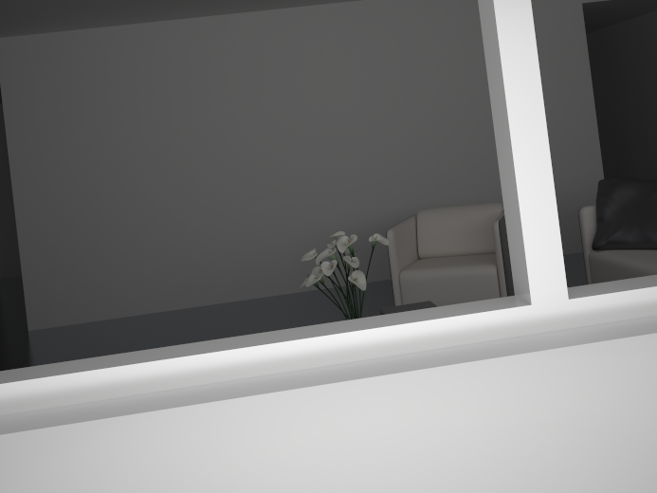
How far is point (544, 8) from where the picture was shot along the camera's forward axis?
738cm

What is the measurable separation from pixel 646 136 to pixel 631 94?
56cm

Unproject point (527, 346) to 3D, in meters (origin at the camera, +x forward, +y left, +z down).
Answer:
(1.68, -0.39, 0.19)

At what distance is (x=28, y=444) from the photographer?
2009mm

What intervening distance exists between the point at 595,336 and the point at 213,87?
5.92 metres

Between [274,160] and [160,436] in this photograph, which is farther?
[274,160]

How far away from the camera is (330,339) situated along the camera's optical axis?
1.72m

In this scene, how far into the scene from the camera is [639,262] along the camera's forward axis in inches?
194

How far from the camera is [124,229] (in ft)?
23.8

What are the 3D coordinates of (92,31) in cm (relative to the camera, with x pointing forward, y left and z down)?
(703, 204, -184)

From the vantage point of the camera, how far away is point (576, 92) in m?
7.50

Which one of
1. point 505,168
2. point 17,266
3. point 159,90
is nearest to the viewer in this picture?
point 505,168

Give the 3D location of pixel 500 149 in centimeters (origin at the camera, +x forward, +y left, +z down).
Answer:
(179, -37, -21)

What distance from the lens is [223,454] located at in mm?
2053

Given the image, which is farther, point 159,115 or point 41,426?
point 159,115

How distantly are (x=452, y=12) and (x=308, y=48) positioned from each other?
4.43ft

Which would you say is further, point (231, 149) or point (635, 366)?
point (231, 149)

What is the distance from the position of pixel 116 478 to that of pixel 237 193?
538 centimetres

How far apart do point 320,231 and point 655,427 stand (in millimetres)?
5382

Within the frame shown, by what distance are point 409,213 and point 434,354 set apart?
582cm

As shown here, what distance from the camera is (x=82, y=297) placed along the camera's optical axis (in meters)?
7.30

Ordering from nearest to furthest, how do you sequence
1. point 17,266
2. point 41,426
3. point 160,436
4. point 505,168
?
point 41,426 < point 505,168 < point 160,436 < point 17,266

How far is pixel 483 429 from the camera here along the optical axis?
211 cm
